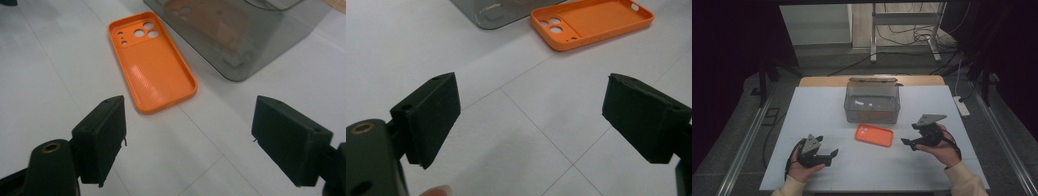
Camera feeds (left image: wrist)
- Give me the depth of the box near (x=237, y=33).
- 16.4 centimeters.
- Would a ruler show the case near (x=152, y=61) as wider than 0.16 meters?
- No.
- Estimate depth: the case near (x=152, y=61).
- 23.1 centimeters.
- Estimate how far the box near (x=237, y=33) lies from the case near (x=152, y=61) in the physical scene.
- 11.0 centimeters.
